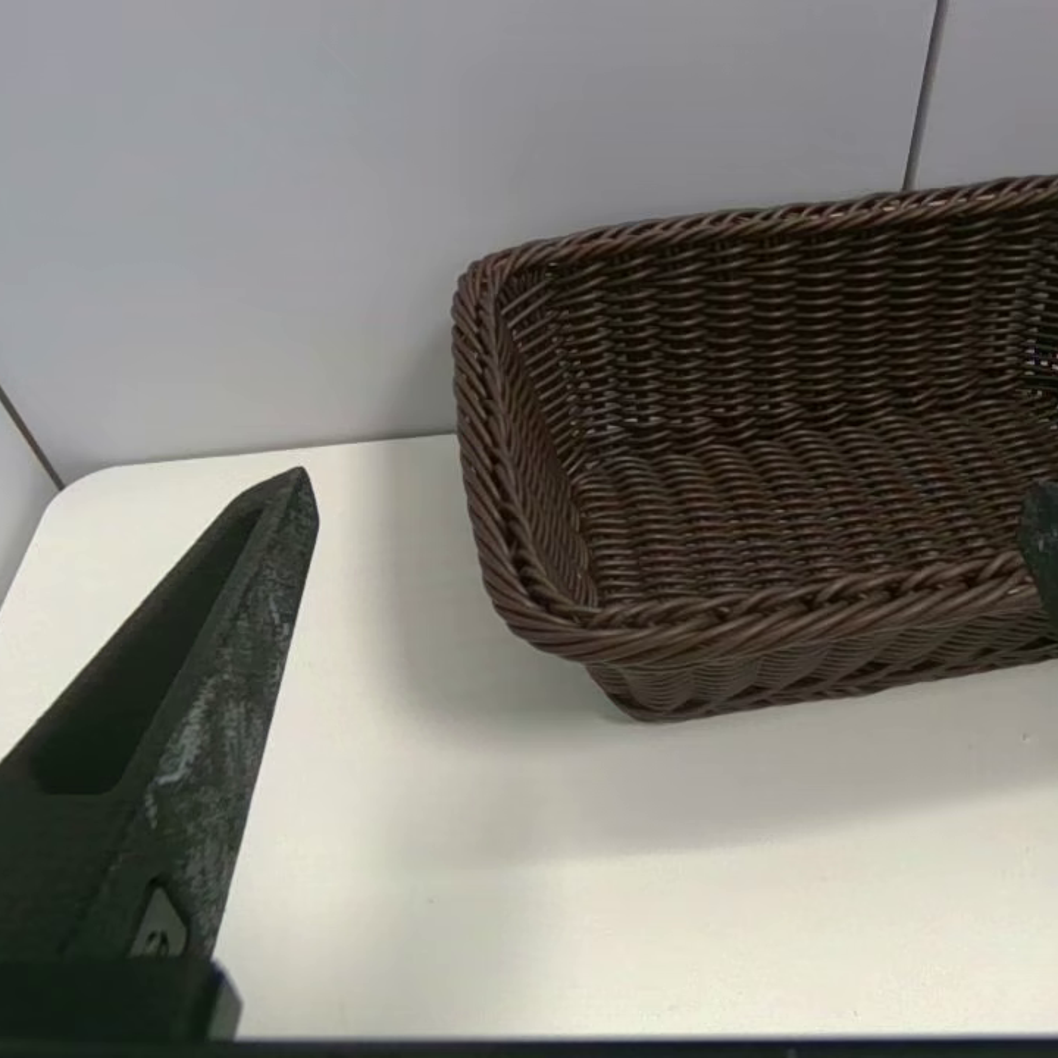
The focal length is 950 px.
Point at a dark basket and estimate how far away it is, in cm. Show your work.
Pixel: (901, 441)
Edge pixels: (934, 189), (1002, 667)
Apparent span = sqrt((1002 - 934)^2 + (667 - 189)^2) = 483 px
Physical span: about 19.1 cm
Depth = focal length * physical span / apparent span = 950 * 19.1 / 483 = 37.6 cm
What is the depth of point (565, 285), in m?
0.38
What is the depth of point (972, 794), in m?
0.32
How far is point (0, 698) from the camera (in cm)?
37.2
